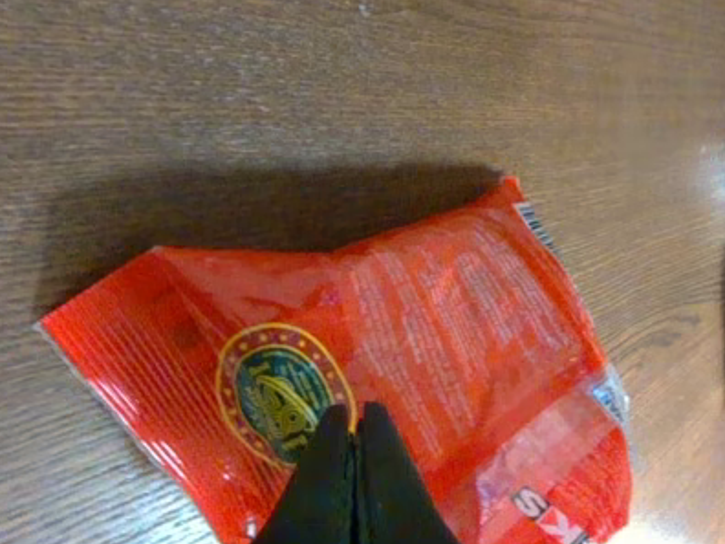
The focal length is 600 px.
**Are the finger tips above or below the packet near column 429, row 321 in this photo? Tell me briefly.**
The finger tips appear below the packet near column 429, row 321 in the photo.

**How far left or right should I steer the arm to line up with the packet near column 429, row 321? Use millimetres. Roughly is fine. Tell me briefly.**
Probably 16 mm right.

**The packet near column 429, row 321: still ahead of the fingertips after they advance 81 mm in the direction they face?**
No.

